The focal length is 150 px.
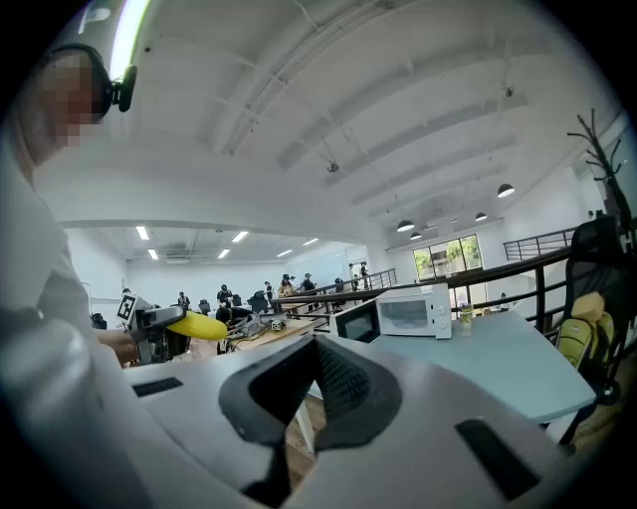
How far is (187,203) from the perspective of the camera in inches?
60.03

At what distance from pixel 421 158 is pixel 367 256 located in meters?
3.518

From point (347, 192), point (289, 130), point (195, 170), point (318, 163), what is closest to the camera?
point (195, 170)

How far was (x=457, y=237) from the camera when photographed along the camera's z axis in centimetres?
499.5

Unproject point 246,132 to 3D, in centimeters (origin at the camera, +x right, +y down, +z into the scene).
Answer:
(-100.3, -177.2, 162.3)

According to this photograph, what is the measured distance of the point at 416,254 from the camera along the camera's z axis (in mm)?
6149

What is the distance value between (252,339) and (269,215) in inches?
76.88

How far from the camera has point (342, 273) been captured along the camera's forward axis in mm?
5489

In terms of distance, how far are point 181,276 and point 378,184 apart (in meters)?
7.615

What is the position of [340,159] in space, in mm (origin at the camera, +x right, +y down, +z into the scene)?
(518, -2266, 3039)

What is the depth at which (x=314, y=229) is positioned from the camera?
127.61 inches

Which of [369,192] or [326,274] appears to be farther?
[326,274]

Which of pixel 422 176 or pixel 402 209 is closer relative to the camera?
pixel 422 176

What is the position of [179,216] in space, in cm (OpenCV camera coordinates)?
(-170.9, -53.1, 143.6)

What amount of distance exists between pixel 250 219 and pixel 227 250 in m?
3.717

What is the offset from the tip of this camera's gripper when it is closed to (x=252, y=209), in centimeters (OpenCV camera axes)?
(-104.6, -85.3, 213.1)

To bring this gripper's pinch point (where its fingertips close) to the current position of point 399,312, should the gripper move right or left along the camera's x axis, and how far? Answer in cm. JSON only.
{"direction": "right", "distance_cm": 60.7}

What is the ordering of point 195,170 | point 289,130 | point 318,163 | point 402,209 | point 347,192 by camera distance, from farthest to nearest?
1. point 402,209
2. point 347,192
3. point 318,163
4. point 289,130
5. point 195,170

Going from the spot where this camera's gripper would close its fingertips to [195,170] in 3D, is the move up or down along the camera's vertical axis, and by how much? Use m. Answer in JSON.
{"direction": "up", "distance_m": 1.326}

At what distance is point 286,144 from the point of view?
2.306m

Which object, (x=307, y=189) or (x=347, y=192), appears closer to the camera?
(x=307, y=189)

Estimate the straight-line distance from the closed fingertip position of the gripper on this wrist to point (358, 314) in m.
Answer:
0.741

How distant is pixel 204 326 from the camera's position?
0.232 metres

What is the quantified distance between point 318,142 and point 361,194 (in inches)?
110.06

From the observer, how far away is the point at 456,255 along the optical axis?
518.8cm

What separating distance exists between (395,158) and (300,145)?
7.733 feet

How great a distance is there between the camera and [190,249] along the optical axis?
189.98 inches
